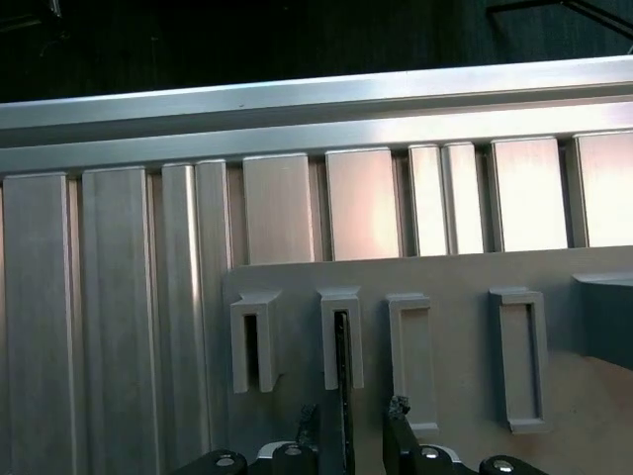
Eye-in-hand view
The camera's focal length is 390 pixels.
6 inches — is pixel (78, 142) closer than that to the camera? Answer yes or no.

No

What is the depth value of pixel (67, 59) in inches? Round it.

Close to 38 inches.

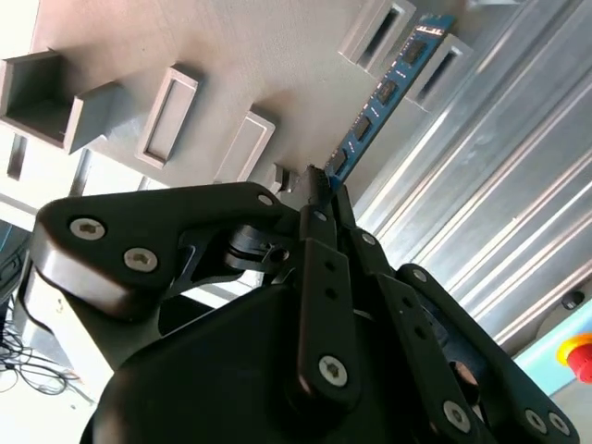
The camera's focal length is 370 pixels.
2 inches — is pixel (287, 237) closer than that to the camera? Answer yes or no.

No

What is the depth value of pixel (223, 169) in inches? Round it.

Close to 9 inches.

